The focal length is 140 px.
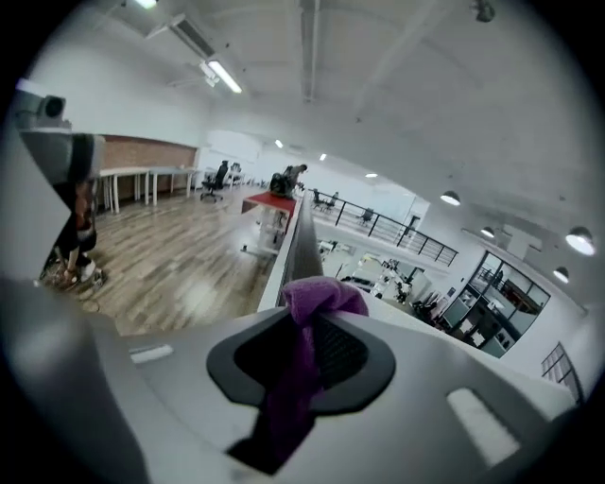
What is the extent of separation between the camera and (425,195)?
155.14 inches

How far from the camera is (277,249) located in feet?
7.48

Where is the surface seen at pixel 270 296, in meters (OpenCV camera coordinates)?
(-0.329, 0.557, 1.260)

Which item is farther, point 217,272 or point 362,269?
point 362,269

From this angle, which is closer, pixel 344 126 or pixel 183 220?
pixel 183 220

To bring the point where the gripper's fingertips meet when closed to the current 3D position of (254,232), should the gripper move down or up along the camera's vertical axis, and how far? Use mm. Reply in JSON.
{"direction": "up", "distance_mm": 157}

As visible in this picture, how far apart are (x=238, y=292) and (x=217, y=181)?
3.62 metres

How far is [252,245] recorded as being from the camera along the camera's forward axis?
2151 millimetres

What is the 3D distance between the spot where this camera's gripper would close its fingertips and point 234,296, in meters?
1.39

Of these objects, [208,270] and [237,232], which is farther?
[237,232]

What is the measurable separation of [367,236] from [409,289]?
5.12m

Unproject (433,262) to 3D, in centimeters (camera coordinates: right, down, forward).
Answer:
(562.3, 109.7, 494.0)

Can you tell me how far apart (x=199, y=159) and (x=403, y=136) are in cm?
620.6

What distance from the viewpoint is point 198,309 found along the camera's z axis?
943 millimetres

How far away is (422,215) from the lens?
182.19 inches

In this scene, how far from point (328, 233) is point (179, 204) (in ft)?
13.62

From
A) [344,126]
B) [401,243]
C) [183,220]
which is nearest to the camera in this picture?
[183,220]

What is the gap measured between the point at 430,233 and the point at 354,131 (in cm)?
495.6

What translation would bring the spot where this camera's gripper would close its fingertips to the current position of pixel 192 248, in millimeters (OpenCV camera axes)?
(-1491, 88, 1471)

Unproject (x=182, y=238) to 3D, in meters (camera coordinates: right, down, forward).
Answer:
(-1.772, 0.018, 1.668)

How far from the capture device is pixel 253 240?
90.56 inches

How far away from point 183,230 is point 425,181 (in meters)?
6.43

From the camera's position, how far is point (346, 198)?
8.11 m

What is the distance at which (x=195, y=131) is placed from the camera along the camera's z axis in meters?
3.12

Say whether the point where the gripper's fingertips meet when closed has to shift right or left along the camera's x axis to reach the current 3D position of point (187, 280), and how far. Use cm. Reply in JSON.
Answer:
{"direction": "left", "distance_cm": 117.2}

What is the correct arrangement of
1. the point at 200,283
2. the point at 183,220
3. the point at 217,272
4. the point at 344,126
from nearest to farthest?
1. the point at 200,283
2. the point at 217,272
3. the point at 183,220
4. the point at 344,126

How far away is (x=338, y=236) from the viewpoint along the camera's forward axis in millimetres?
4433
